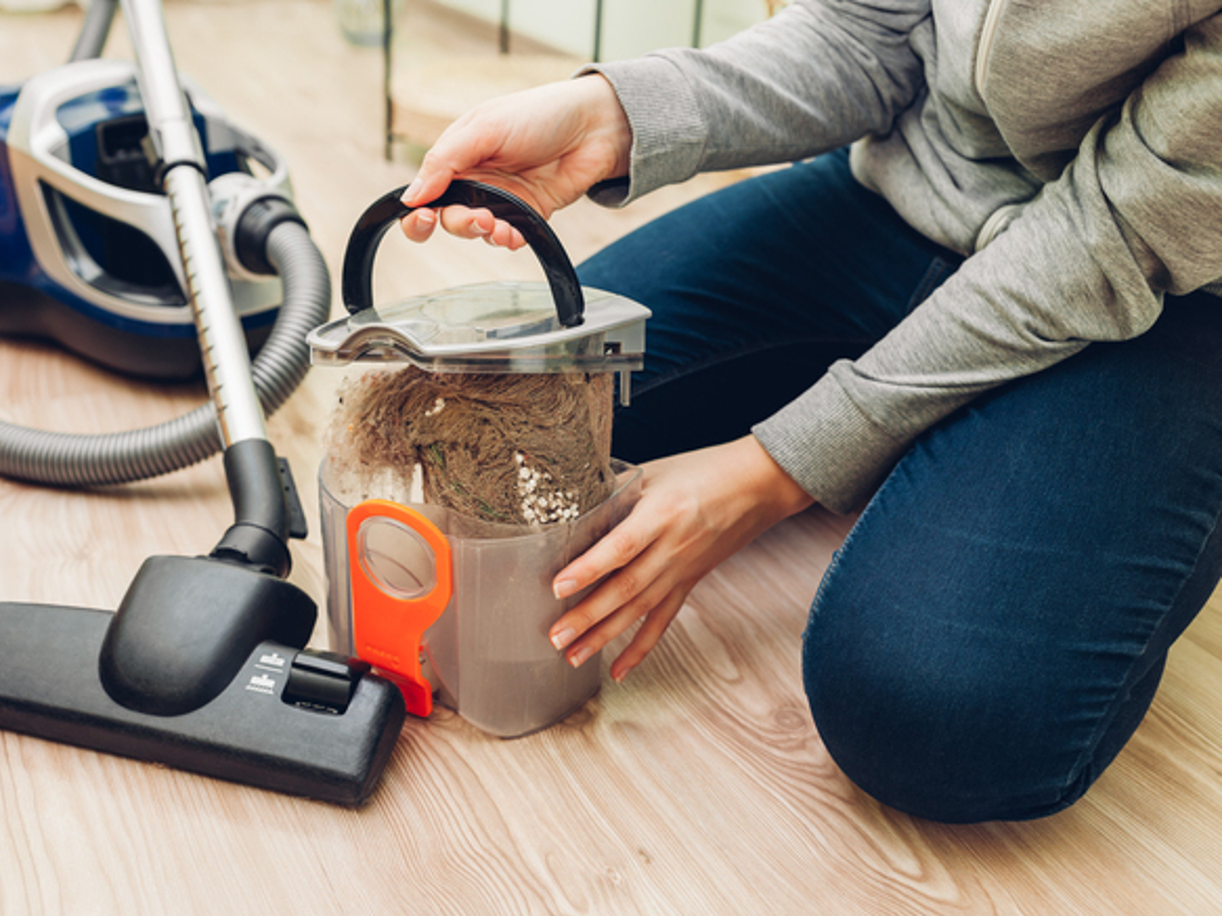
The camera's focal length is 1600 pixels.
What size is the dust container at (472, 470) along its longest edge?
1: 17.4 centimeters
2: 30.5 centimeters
2: 30.5 centimeters

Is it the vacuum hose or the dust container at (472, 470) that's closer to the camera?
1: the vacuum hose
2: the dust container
2: the dust container

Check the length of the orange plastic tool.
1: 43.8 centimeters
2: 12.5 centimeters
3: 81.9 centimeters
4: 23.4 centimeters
2: 12.5 centimeters

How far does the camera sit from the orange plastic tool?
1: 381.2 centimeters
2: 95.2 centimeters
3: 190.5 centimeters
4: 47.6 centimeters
2: 95.2 centimeters

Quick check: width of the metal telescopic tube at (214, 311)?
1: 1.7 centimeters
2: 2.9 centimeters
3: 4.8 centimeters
2: 2.9 centimeters

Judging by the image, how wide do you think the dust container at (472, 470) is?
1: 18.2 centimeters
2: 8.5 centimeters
1: 18.2 centimeters

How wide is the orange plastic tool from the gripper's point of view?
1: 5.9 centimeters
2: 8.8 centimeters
1: 5.9 centimeters

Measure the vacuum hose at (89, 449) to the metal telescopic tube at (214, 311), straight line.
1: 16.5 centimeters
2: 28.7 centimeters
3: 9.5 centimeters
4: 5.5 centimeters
1: 16.5 centimeters

